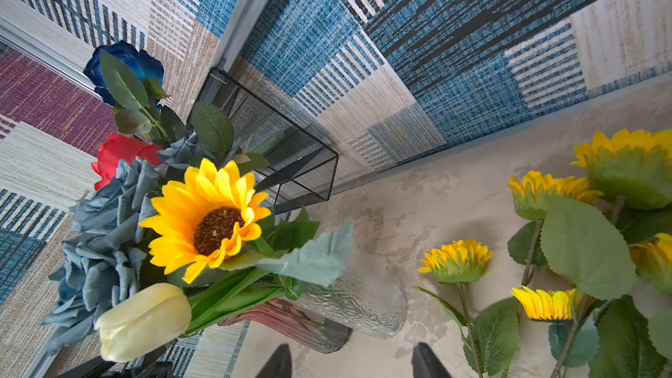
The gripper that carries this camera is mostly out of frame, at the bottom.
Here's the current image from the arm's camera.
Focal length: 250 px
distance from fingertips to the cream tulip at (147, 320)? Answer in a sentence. Measured from the fingertips, the cream tulip at (147, 320) is 11.9 centimetres away.
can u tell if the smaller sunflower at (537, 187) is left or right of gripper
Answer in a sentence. Relative to my fingers, the smaller sunflower at (537, 187) is on my right.
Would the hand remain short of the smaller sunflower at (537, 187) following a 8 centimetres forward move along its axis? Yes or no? yes
